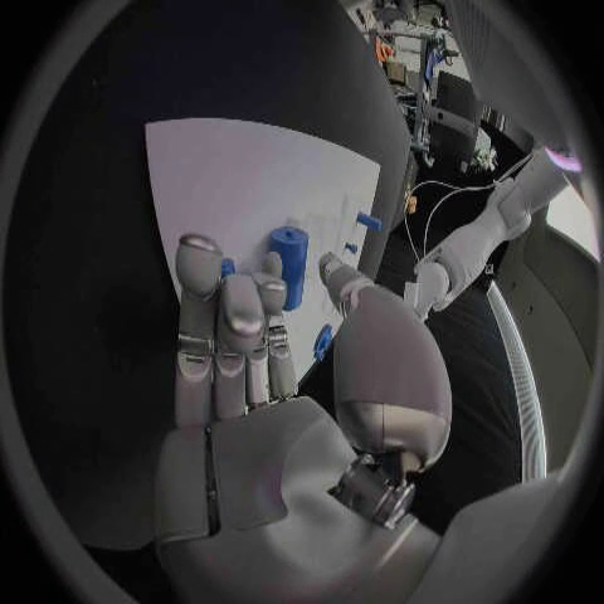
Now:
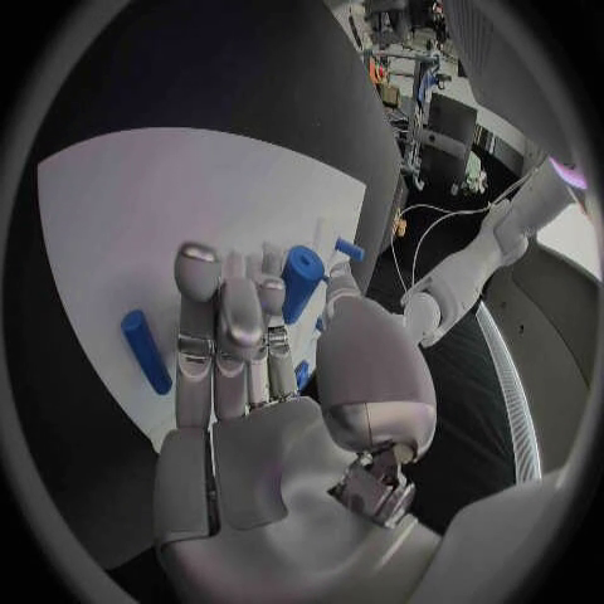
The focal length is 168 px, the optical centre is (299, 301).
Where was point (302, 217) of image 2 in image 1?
[332, 193]
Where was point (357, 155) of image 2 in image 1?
[372, 139]
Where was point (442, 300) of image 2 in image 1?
[451, 269]
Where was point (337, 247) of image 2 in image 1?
[358, 219]
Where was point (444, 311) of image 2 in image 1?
[453, 279]
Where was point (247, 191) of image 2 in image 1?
[296, 173]
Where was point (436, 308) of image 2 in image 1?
[445, 277]
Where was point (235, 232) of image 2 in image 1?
[288, 204]
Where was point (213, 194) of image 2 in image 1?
[274, 174]
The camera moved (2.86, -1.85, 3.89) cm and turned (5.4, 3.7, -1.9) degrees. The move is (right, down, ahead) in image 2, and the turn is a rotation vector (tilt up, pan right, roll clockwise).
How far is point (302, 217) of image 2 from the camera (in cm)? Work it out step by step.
Match in image 1: (332, 193)
Lens distortion: too large to triangulate
Depth ~ 16.9 cm
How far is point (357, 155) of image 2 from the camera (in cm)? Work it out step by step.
Match in image 1: (372, 139)
Lens distortion: too large to triangulate
Depth ~ 21.9 cm
